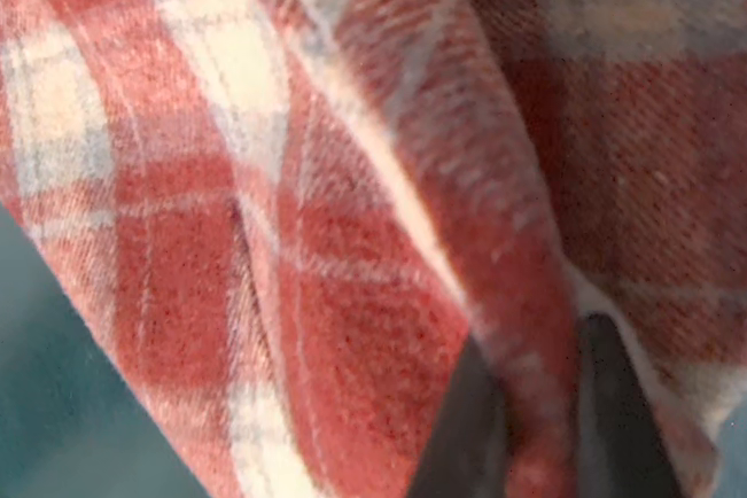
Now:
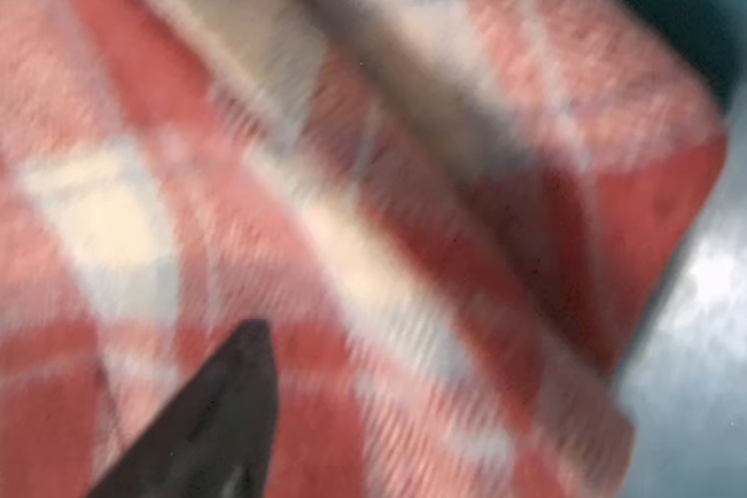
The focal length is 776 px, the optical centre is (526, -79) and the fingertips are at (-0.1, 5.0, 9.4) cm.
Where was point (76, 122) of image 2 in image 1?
out of view
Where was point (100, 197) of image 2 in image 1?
[232, 32]
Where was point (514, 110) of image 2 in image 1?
out of view
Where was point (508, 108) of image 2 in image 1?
out of view
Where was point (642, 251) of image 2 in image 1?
out of view
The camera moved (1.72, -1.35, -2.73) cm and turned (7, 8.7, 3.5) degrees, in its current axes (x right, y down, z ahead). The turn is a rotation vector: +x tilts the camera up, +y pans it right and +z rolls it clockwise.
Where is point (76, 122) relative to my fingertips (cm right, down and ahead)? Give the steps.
In image 1: out of view, so can't triangulate
Depth ≈ 17.6 cm
Right of the camera ≈ -10.3 cm
Down from the camera ≈ 4.3 cm
Offset = (right, down, depth) - fingertips = (-10.3, 4.3, 17.6) - (-0.1, 5.0, 9.4) = (-10.2, -0.7, 8.2) cm
Would closing now pinch that exact spot? no
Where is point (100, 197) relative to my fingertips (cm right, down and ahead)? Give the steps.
In image 1: (232, 32)
Lens distortion: small, but non-square pixels can throw off triangulation
Depth ≈ 17.8 cm
Right of the camera ≈ -9.9 cm
Down from the camera ≈ 6.0 cm
Offset = (right, down, depth) - fingertips = (-9.9, 6.0, 17.8) - (-0.1, 5.0, 9.4) = (-9.8, 1.0, 8.4) cm
Would closing now pinch that exact spot? no
